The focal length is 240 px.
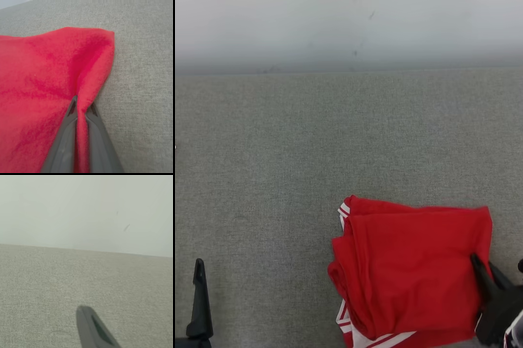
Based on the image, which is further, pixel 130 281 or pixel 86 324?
pixel 130 281

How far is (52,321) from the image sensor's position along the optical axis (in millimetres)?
250

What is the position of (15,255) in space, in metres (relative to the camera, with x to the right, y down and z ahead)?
(-0.115, -0.013, 0.392)

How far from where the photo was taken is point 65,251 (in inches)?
17.37

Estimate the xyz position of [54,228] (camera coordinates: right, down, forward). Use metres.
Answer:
(-0.081, -0.084, 0.633)

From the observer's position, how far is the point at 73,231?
0.646 metres

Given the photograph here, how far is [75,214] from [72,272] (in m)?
0.299

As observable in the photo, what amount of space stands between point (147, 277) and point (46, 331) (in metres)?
0.205

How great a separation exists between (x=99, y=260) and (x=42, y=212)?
252mm

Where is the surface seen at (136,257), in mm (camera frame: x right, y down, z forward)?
(84, -6, 476)

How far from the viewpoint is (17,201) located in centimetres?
58.8

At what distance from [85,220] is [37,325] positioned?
43.5 centimetres

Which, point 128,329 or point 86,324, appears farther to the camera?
point 128,329

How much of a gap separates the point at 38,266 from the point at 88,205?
309 mm

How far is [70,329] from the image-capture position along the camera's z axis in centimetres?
24.4

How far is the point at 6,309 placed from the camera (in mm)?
252

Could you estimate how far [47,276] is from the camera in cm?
33.3

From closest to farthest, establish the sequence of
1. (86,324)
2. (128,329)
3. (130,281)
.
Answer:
(86,324) < (128,329) < (130,281)

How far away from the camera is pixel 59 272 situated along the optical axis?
1.161ft

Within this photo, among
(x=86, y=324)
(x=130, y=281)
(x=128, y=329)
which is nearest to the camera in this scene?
(x=86, y=324)

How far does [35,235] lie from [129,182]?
0.245 meters

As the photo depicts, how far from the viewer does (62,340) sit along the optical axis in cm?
23.0
